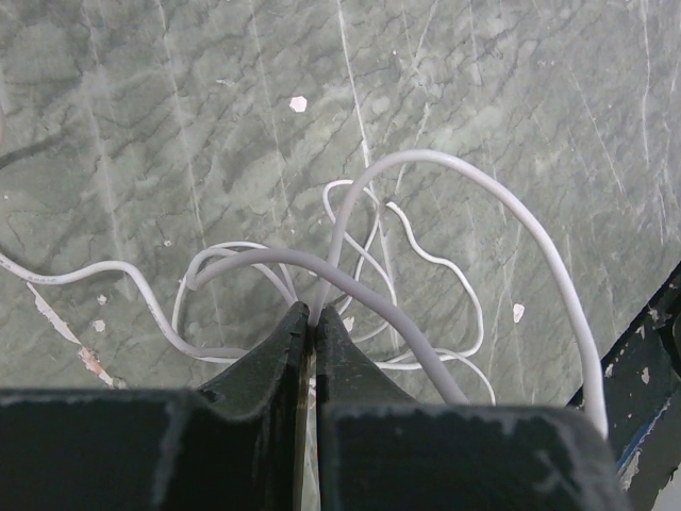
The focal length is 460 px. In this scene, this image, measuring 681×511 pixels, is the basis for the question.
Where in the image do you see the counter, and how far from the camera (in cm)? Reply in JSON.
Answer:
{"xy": [151, 128], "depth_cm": 16.1}

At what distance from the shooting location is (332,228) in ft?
0.64

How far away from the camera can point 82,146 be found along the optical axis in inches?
5.93

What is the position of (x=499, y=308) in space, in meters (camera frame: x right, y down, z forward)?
(0.084, 0.028, 0.244)

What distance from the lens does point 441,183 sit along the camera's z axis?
22.2 cm

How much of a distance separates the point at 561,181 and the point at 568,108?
0.04 meters

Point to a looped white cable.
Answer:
[428,157]

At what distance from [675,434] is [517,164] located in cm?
24.0

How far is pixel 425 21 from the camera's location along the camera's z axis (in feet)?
0.71

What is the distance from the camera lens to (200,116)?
0.17 m

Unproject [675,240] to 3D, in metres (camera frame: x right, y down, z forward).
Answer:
(0.237, -0.011, 0.324)

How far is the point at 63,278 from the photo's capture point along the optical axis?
14.9 centimetres

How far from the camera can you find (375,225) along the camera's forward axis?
20.6cm

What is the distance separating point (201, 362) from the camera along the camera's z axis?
171 millimetres

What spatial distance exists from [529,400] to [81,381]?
22.4 centimetres

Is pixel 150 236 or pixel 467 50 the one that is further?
pixel 467 50

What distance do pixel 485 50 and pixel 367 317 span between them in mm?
148

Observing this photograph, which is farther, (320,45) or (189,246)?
(320,45)

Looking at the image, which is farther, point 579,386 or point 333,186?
point 579,386
